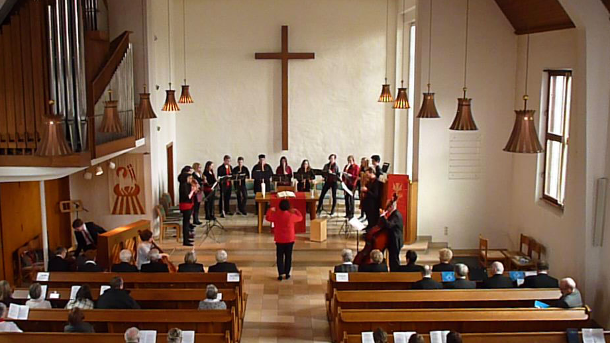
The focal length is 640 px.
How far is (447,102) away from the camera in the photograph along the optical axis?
1216 centimetres

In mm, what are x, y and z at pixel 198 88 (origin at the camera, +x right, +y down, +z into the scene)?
(-2530, -1970, 15140)

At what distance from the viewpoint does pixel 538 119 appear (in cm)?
1107

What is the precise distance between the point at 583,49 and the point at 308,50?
24.4 feet

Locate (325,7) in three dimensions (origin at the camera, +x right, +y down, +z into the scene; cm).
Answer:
(47, -381, 1494)

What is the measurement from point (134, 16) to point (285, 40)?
13.4 feet

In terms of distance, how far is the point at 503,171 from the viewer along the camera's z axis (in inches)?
487

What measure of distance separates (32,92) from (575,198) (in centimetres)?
763

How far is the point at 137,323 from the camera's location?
7301 millimetres

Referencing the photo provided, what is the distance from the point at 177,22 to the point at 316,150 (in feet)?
14.6

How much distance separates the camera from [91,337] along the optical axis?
6606 millimetres

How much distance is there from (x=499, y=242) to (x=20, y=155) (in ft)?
28.5

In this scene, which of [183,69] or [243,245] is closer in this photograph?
[243,245]

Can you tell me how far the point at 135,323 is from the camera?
288 inches

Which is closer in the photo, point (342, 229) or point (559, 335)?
point (559, 335)

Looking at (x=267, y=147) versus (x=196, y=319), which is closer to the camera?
(x=196, y=319)

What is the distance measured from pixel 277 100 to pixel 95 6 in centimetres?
593

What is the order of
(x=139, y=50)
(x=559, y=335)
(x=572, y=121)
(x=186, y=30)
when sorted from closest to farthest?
(x=559, y=335) < (x=572, y=121) < (x=139, y=50) < (x=186, y=30)

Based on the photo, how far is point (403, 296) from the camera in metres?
7.99

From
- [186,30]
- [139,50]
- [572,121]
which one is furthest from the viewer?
[186,30]

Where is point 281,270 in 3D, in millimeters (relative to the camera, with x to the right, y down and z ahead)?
(-389, 1639, 10709)

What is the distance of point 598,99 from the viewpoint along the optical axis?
883 centimetres

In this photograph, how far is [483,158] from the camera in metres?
12.3
